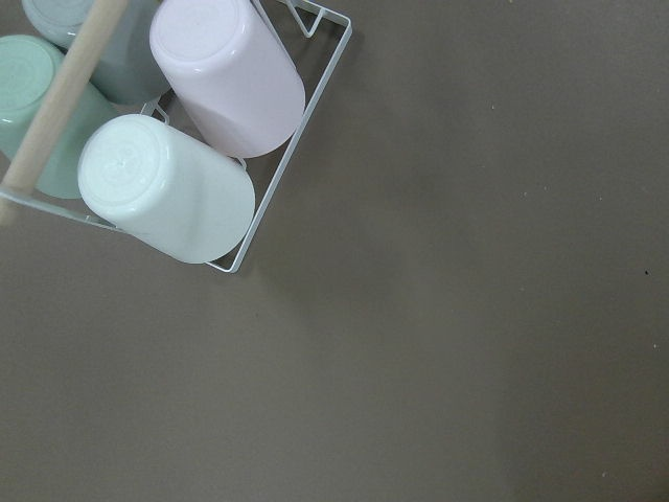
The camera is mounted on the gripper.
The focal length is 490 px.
depth at the spot at (556, 450) (metres): 0.357
depth at the spot at (3, 470) (metres): 0.398
depth at the spot at (163, 410) (metres): 0.390
